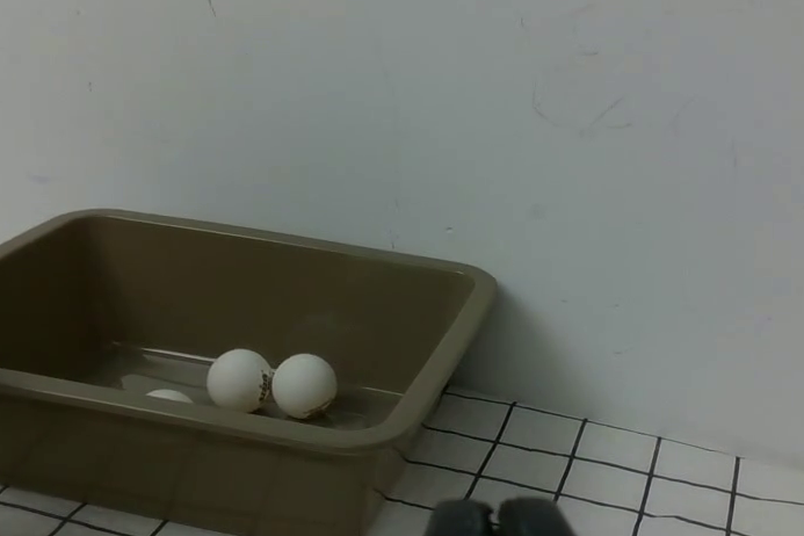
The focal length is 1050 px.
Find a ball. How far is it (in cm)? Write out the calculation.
Location: (306, 375)
Endpoints: (272, 386), (337, 386)
Size in the image = 337 - 272 = 65 px
Real size ≈ 3.9 cm
Distance from the camera = focal length × real size / size in the image = 1050 × 3.9 / 65 = 63.0 cm
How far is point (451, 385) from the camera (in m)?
0.716
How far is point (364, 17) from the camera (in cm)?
63.2
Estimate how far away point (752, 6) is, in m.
0.547
